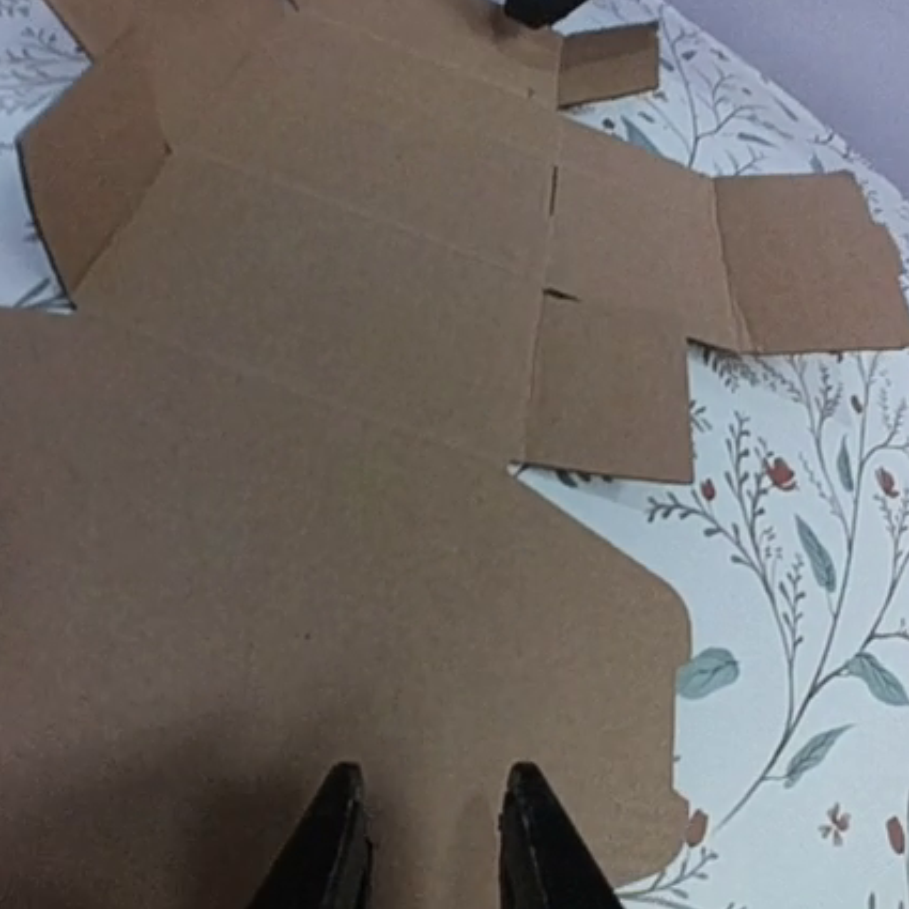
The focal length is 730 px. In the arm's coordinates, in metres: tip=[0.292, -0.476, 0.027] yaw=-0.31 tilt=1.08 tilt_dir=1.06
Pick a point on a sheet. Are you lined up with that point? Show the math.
Sheet: at (856, 550)
Going straight down, the gripper lands at: (382, 809)
Error right in the picture ≈ 0.144 m
Error up in the picture ≈ 0.067 m
Picture right, in the arm's axes = (cos(yaw), sin(yaw)) = (cos(-0.31), sin(-0.31)) = (0.952, -0.305)
Picture up, in the arm's axes = (-sin(yaw), cos(yaw)) = (0.305, 0.952)
Move = error right × picture right + error up × picture up = 0.144 × (0.952, -0.305) + 0.067 × (0.305, 0.952) = (0.158, 0.020) m
Goal = tip + move = (0.292, -0.476) + (0.158, 0.020) = (0.450, -0.456) m
Length of the move = √(0.158² + 0.020²) = 0.159 m
Lined up (within 0.02 m)? 0.159 ≥ 0.02, so no
